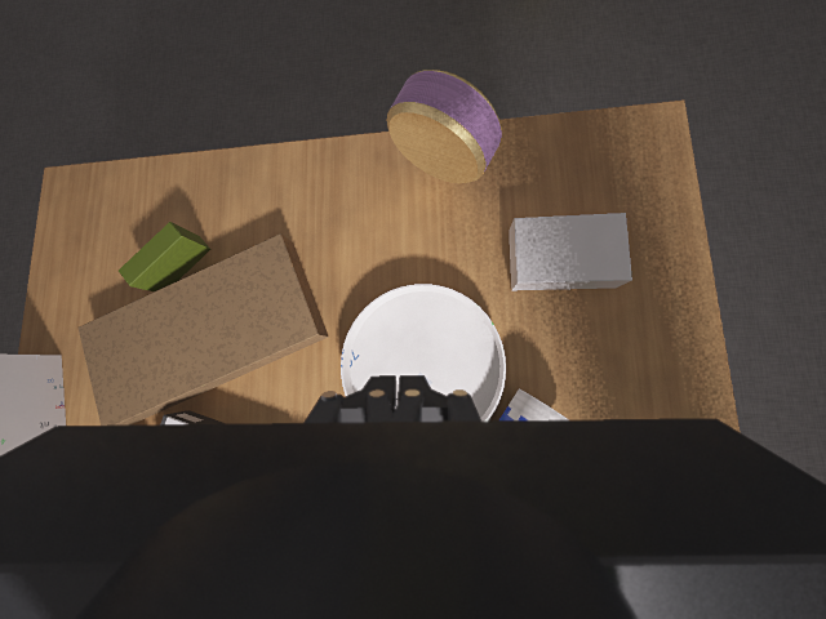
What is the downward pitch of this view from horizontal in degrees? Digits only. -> 79
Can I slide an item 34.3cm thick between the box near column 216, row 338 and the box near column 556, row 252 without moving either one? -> no
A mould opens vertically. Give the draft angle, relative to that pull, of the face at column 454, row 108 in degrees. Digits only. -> 72
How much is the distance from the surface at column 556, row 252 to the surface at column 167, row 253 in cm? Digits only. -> 31.6
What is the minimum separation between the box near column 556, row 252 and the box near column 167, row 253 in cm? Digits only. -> 27.1
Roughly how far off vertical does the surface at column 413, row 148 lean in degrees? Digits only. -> 0
